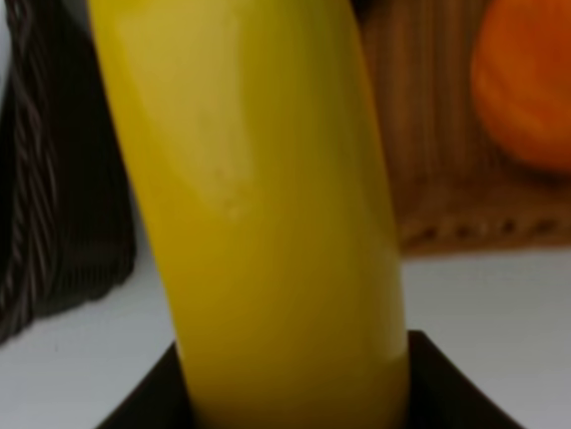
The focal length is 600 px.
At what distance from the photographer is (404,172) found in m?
0.299

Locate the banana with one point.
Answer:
[252, 196]

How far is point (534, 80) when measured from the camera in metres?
0.221

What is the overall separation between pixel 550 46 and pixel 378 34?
0.115 meters

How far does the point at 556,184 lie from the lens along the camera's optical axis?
259mm

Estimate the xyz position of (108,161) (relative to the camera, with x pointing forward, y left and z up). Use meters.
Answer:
(0.323, 0.095, 0.028)

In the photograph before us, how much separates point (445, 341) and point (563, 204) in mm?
83

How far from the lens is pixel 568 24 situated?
0.716ft

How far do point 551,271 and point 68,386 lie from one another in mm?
279

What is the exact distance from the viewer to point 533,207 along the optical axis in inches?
10.22

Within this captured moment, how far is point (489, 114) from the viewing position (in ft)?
0.778

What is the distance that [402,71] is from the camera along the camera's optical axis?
0.312m

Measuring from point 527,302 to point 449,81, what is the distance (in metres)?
0.112

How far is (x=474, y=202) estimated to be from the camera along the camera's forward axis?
270mm

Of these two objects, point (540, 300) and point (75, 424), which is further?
point (75, 424)

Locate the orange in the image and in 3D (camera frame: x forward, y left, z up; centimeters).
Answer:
(538, 66), at (22.1, -9.1, 5.3)

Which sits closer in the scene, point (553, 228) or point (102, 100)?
point (553, 228)

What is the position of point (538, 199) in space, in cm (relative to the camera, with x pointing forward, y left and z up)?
(26.0, -10.8, 0.6)

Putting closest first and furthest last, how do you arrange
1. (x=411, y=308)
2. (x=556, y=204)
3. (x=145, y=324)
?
1. (x=556, y=204)
2. (x=411, y=308)
3. (x=145, y=324)
